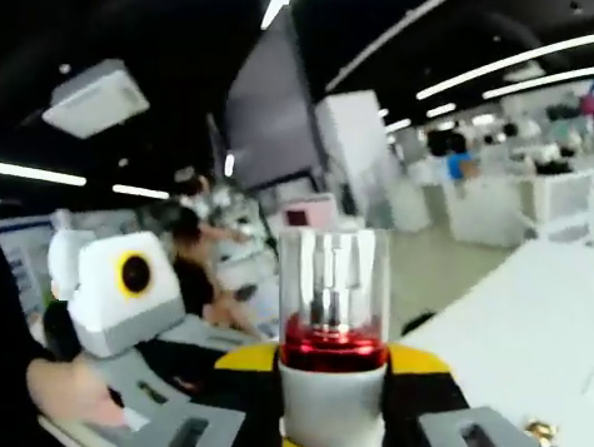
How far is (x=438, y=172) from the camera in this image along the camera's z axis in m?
2.69

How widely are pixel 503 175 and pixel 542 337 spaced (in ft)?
7.33

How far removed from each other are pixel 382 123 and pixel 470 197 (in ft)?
8.54

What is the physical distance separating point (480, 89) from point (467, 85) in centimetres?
30.0

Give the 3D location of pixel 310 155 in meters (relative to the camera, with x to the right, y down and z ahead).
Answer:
(0.023, -0.118, 0.454)

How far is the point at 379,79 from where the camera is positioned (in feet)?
13.32

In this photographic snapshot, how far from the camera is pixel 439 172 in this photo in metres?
2.68

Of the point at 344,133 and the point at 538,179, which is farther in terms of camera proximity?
the point at 344,133

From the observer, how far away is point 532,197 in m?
1.66

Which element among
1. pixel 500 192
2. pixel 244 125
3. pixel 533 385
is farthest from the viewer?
pixel 500 192

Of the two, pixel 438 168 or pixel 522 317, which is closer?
pixel 522 317

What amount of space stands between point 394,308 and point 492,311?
158.0cm

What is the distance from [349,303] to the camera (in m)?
0.08

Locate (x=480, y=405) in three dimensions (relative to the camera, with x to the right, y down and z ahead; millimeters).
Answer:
(296, 313, 288)

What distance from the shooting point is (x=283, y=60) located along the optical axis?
0.46m

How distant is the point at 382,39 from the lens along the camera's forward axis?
264.2 cm

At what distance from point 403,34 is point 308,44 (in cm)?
130.0

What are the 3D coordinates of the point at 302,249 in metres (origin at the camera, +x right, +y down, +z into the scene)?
(0.001, 0.008, 0.081)

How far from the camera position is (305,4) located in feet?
6.43

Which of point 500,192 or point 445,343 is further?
point 500,192

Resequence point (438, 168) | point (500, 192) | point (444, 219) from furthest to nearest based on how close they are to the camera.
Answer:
1. point (444, 219)
2. point (438, 168)
3. point (500, 192)

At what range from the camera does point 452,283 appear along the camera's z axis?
6.469ft

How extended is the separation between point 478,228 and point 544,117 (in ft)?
9.70
